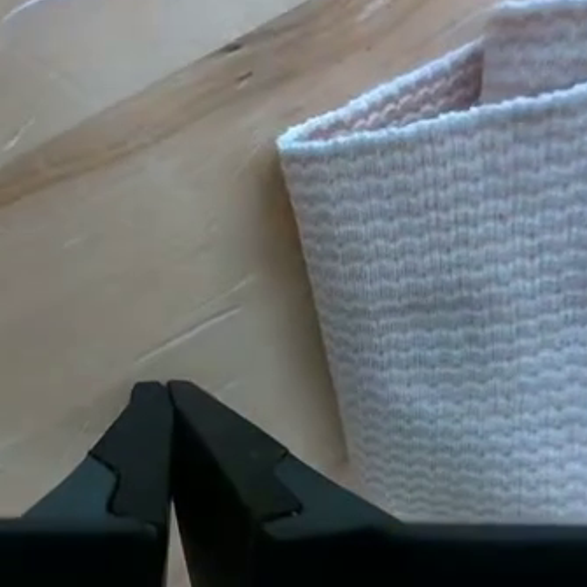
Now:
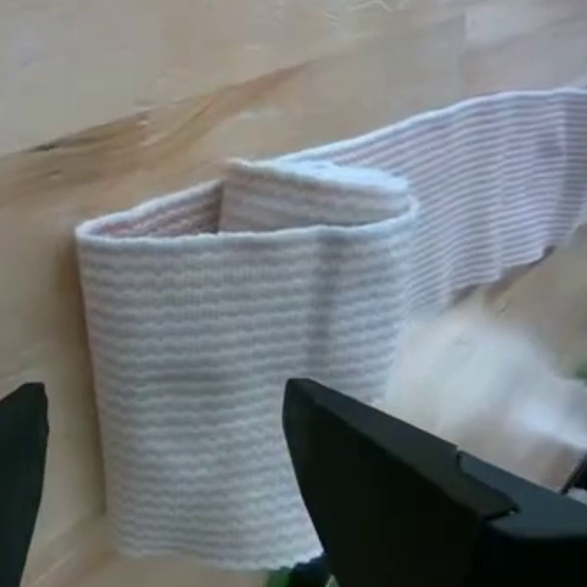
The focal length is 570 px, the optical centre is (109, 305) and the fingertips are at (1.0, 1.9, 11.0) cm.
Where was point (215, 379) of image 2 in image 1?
[481, 305]
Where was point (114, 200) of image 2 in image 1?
[326, 96]
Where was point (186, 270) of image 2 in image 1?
[425, 167]
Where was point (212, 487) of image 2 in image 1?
[487, 443]
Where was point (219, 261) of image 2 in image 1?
[475, 147]
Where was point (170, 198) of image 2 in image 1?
[404, 80]
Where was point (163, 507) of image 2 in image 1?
[418, 464]
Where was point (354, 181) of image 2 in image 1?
out of view
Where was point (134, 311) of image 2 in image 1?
[357, 228]
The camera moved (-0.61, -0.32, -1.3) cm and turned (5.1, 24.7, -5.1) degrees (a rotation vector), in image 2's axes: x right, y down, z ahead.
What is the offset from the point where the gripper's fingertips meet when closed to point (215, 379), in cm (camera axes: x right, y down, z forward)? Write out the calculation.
Match in image 1: (481, 305)
Lens distortion: small, but there's too little parallax to triangulate reliably
Depth ≈ 12.5 cm
Right of the camera = (x − centre x) × depth ÷ focal length = (215 − 109) × 12.5 ÷ 570 = 2.3 cm
Down from the camera = (y − centre y) × depth ÷ focal length = (379 − 305) × 12.5 ÷ 570 = 1.6 cm
Offset = (right, down, depth) − fingertips = (2.3, 1.6, 12.5) − (1.0, 1.9, 11.0) = (1.3, -0.3, 1.5) cm
Would the fingertips close on that exact spot? no
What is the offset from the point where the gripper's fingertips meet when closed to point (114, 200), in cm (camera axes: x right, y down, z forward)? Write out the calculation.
Match in image 1: (326, 96)
Lens distortion: small
Without the rotation = (326, 96) rotated by (-5.1, -24.7, 5.1) degrees = (82, 172)
Disparity in x = 82 − 114 = -32 px
Pixels from centre = 82 − 109 = -27 px
Depth = (focal length × move right − pixels from centre × move ahead) ÷ disparity = (570 × (-0.61) − (-27) × (-1.3)) ÷ (-32) = (-347.7 − 35.1) ÷ (-32) = -382.8 ÷ (-32) = 12.0 cm
Right of the camera = (x − centre x) × depth ÷ focal length = (114 − 109) × 12.0 ÷ 570 = 0.1 cm
Down from the camera = (y − centre y) × depth ÷ focal length = (200 − 305) × 12.0 ÷ 570 = -2.2 cm
Offset = (right, down, depth) − fingertips = (0.1, -2.2, 12.0) − (1.0, 1.9, 11.0) = (-0.9, -4.1, 1.0) cm
Would the fingertips close on that exact spot? no
